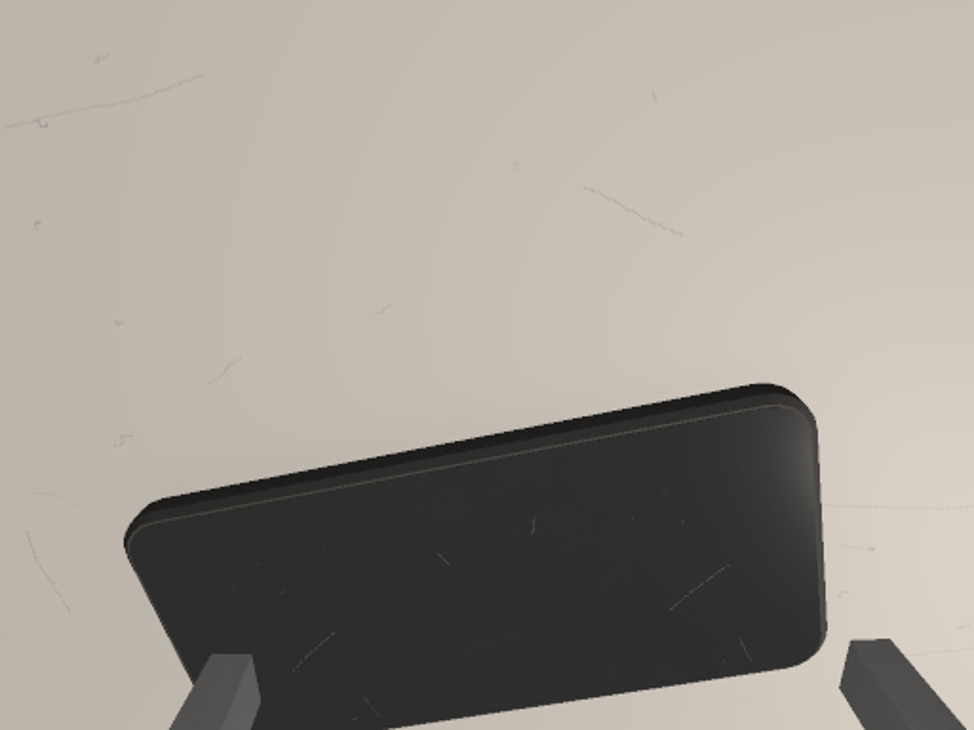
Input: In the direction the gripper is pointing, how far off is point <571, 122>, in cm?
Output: 3.2
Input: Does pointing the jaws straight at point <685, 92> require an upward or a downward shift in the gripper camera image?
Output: up
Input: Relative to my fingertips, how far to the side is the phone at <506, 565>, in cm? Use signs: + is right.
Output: -0.7
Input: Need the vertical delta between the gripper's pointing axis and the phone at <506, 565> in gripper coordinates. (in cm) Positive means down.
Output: -0.4
